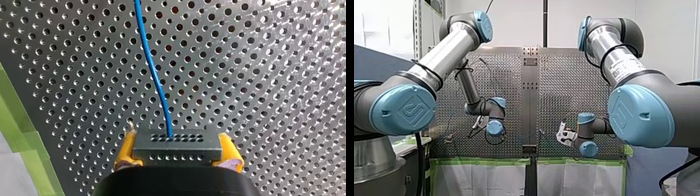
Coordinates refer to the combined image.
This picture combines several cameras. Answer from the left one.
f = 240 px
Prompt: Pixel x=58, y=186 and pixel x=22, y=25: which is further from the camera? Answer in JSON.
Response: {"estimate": "pixel x=58, y=186"}

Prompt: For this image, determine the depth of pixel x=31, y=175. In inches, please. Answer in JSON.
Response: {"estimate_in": 14.9}

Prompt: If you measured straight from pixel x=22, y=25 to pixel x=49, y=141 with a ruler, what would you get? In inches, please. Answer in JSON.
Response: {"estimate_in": 6.3}

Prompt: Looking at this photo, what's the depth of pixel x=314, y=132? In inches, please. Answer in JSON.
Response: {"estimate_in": 13.5}

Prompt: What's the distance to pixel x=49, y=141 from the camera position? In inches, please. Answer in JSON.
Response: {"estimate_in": 14.0}

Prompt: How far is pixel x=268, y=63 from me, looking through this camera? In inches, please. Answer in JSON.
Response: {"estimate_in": 12.3}

